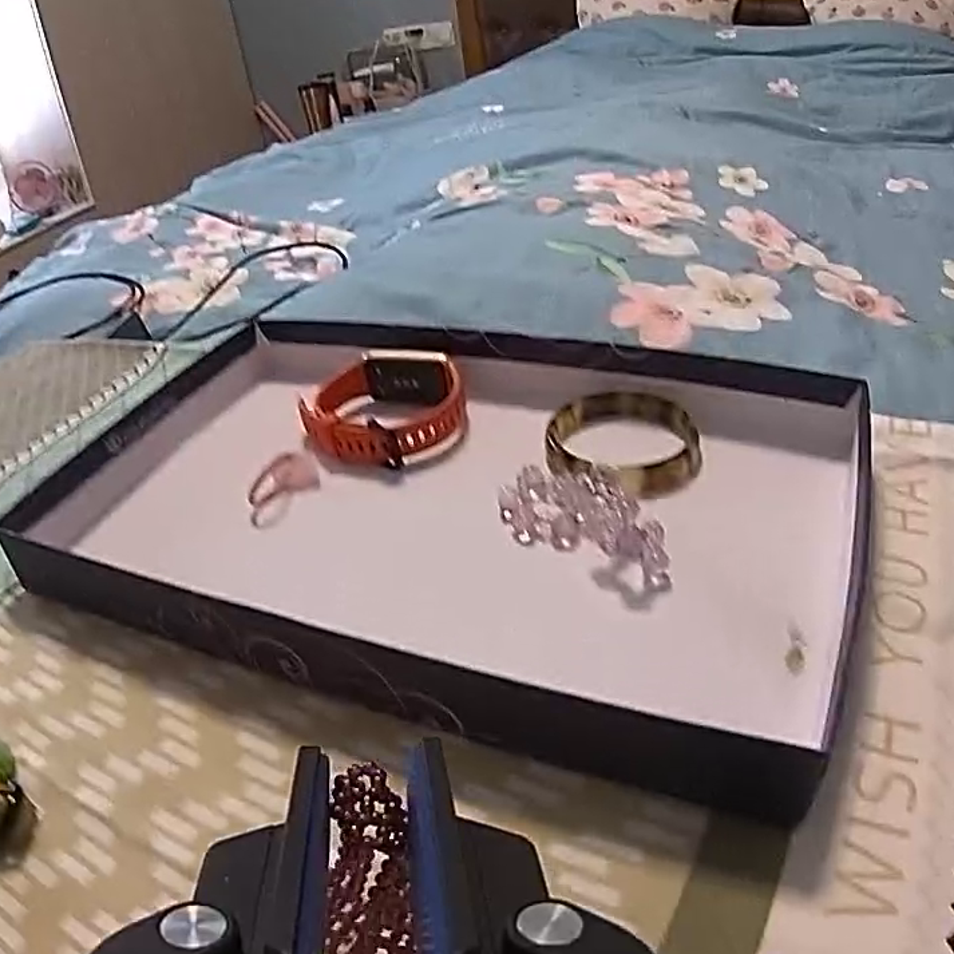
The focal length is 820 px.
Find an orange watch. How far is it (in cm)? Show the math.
Location: (420, 382)
Endpoints: (314, 446), (459, 374)
Apparent size = √((459 - 314)² + (446 - 374)²) = 162 px
Physical size ≈ 7.0 cm
Depth = focal length · physical size / apparent size = 820 · 7.0 / 162 = 35.4 cm
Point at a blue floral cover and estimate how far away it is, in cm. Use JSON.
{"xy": [851, 201], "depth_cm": 76.5}
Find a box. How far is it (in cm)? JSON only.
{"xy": [383, 588], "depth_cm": 27.7}
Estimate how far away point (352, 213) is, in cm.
102.9
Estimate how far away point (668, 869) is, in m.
0.18
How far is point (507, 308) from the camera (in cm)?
56.6
